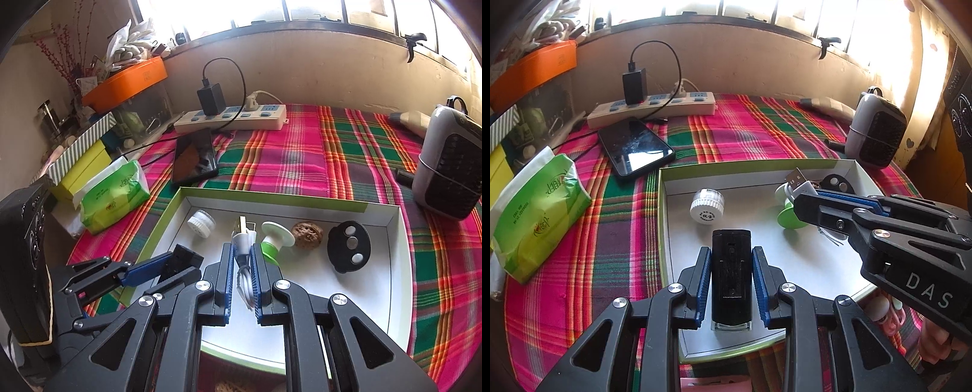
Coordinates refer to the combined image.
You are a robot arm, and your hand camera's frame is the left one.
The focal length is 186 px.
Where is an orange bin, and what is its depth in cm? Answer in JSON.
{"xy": [125, 81], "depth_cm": 30.6}
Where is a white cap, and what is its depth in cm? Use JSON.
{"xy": [200, 224], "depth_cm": 17.9}
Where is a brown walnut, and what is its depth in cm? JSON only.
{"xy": [308, 236], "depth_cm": 14.8}
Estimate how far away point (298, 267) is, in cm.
15.5
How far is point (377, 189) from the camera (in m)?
0.19
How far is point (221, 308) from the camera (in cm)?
6.9
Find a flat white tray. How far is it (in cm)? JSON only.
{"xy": [392, 272], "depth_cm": 12.0}
